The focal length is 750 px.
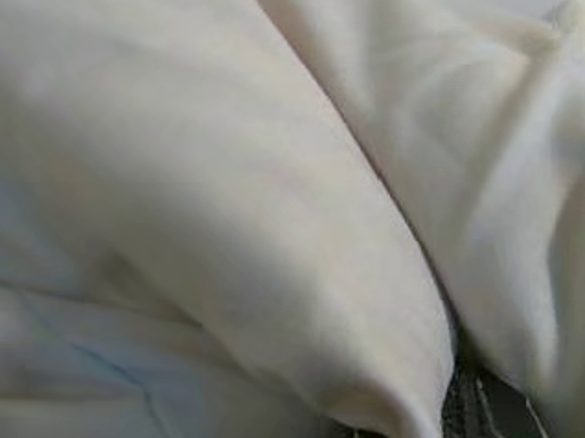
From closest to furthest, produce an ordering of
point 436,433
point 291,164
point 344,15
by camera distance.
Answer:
point 436,433 → point 291,164 → point 344,15

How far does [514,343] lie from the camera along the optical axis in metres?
0.092

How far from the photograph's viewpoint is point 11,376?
11.7 centimetres

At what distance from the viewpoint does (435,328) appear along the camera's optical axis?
0.089 meters

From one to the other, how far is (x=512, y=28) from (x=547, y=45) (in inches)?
0.40

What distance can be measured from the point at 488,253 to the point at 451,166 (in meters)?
0.015

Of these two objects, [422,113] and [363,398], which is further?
[422,113]

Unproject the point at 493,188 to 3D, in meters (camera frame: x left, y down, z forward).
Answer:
(-0.027, -0.004, 0.100)

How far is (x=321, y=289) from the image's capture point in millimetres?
78

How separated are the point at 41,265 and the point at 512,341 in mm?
69

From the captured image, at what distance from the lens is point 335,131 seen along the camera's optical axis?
0.108 metres

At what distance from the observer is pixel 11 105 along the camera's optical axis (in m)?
0.105

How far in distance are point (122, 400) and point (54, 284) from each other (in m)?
0.020

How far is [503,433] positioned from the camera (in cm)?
8.0

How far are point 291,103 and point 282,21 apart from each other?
0.102ft

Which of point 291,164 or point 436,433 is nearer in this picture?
point 436,433

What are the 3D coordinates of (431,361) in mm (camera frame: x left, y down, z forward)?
(-16, 16, 83)

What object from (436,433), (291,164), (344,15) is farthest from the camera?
(344,15)

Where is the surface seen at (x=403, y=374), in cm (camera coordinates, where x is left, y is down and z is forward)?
(-1.1, 1.6, 7.5)

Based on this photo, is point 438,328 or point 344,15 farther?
point 344,15

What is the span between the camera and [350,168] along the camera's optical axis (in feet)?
0.335

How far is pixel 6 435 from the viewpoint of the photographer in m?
0.114
